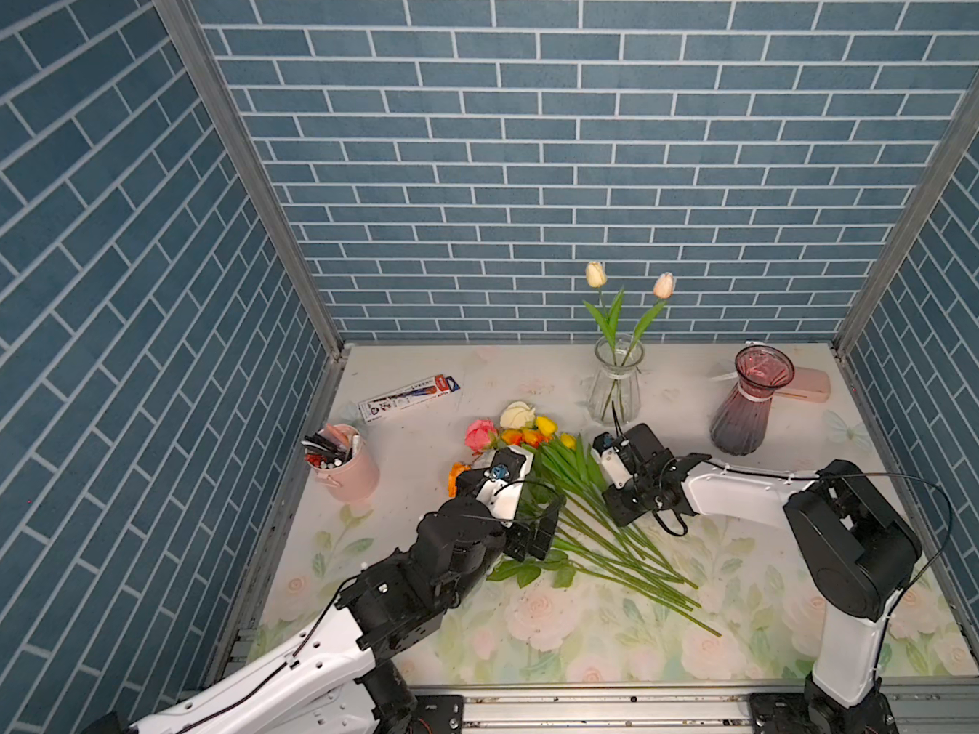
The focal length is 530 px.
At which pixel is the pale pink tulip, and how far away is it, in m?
(663, 288), 0.935 m
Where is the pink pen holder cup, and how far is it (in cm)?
(341, 460), 89.6 cm
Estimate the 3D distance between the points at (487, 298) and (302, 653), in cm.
82.3
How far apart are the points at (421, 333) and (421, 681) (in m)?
0.74
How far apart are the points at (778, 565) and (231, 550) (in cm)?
92.4
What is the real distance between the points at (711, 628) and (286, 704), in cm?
61.1
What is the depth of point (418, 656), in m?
0.81
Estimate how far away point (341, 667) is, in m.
0.48
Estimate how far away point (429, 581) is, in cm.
53.5
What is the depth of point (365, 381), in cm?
117.2
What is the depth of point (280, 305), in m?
1.07
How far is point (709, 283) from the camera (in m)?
1.14
